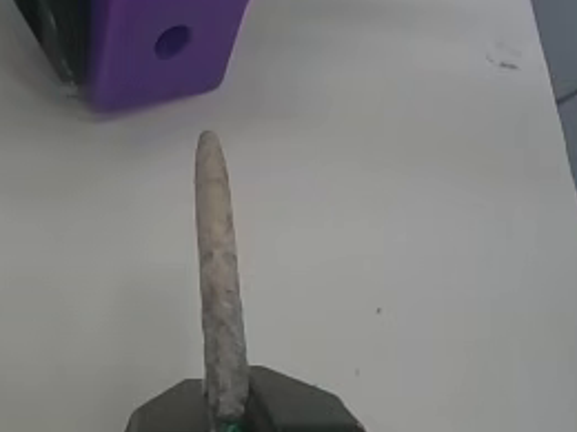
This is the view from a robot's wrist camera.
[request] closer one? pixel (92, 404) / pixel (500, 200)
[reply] pixel (92, 404)
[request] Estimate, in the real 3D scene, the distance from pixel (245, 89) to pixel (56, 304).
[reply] 6.8 cm
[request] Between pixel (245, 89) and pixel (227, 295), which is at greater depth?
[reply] pixel (245, 89)
